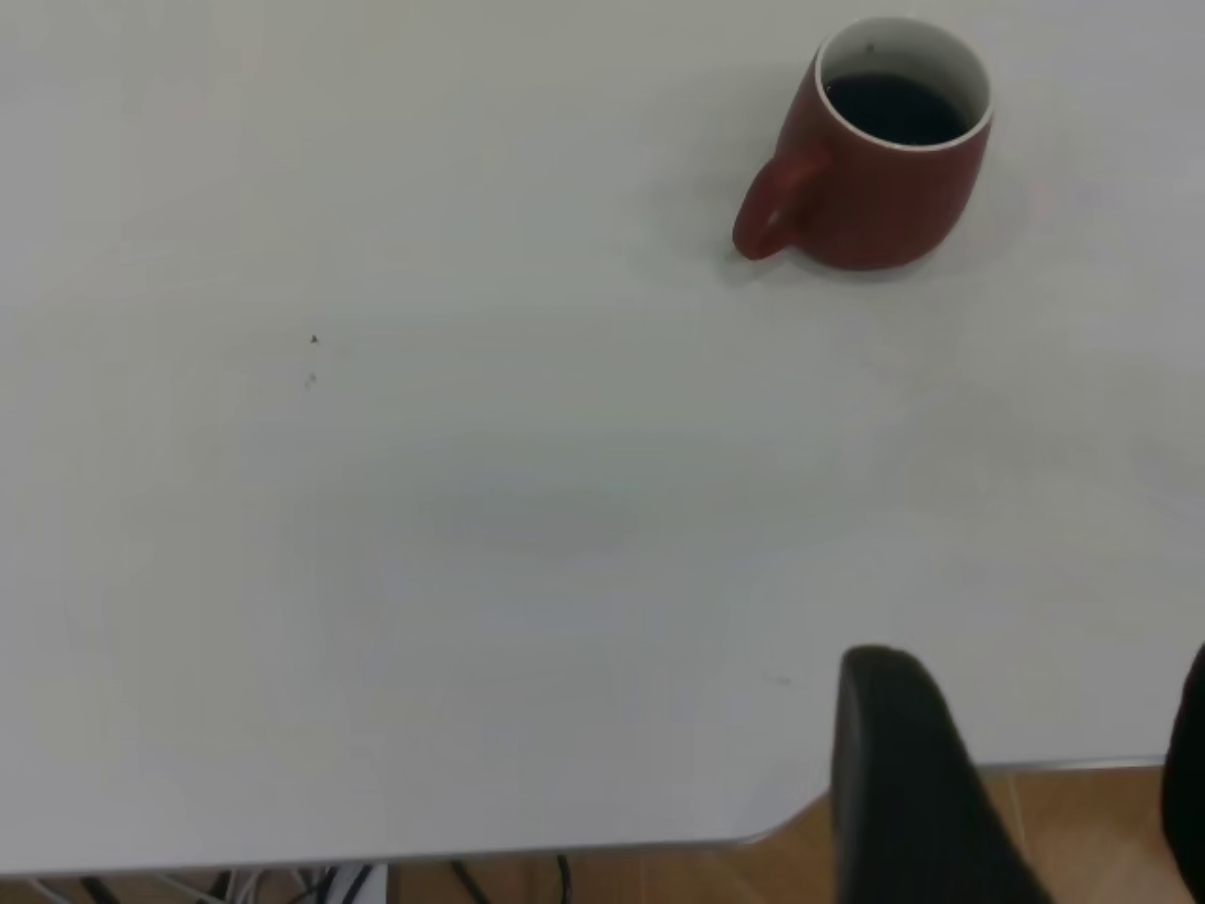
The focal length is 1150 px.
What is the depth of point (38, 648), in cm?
47.1
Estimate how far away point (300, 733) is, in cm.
45.9
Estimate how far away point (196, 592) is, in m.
0.48
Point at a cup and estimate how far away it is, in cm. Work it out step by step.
Location: (883, 179)
Edges: (787, 115), (966, 203)
Size in the image = √((966 − 787)² + (203 − 115)²) = 199 px
Actual size ≈ 9.3 cm
Distance from the camera = focal length × actual size / size in the image = 1150 × 9.3 / 199 = 53.7 cm
